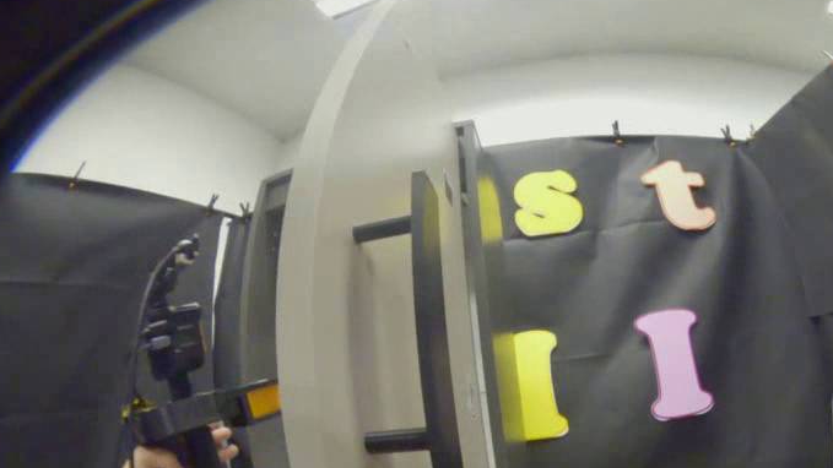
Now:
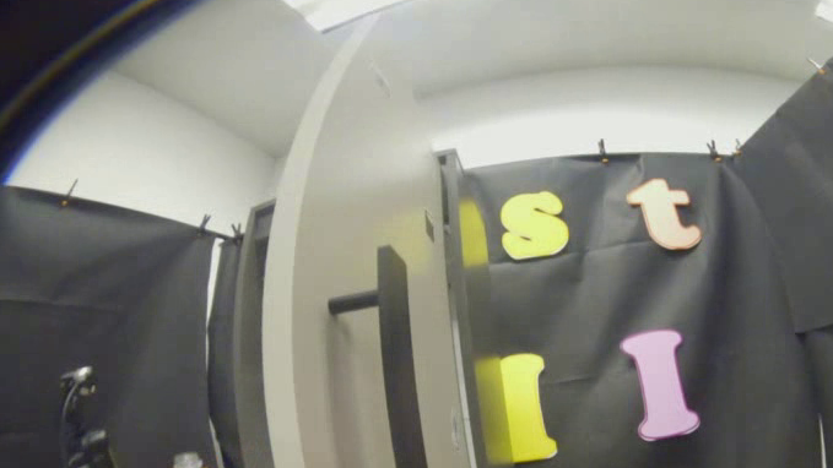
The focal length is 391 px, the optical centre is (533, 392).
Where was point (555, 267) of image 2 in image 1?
[568, 245]
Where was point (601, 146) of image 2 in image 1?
[616, 128]
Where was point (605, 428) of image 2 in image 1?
[618, 406]
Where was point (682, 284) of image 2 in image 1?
[697, 265]
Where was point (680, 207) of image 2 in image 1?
[694, 189]
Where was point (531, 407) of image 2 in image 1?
[544, 384]
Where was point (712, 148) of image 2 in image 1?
[726, 133]
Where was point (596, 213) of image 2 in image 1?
[610, 193]
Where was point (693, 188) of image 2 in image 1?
[708, 170]
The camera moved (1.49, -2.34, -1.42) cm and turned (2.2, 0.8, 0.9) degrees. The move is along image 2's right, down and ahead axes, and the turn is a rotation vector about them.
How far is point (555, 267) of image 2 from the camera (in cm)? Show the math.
In image 1: (568, 245)
Lens distortion: too large to triangulate
Estimated depth: about 93.9 cm
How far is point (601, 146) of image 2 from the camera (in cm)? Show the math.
In image 1: (616, 128)
Lens distortion: too large to triangulate
Estimated depth: about 98.9 cm
